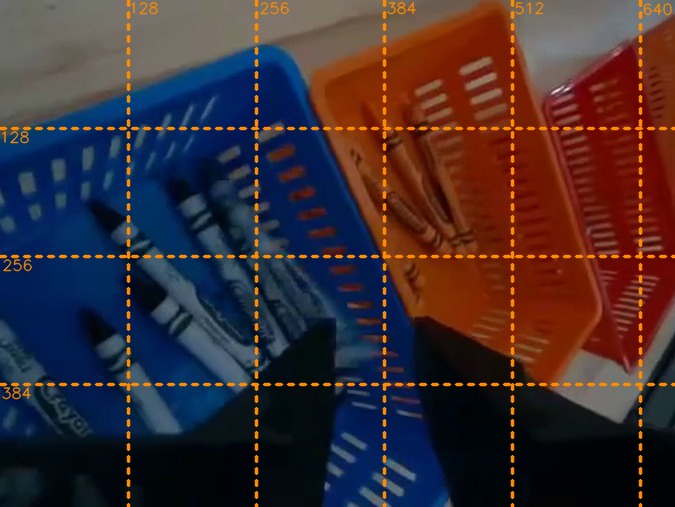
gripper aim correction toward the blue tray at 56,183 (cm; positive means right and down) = -8, -3
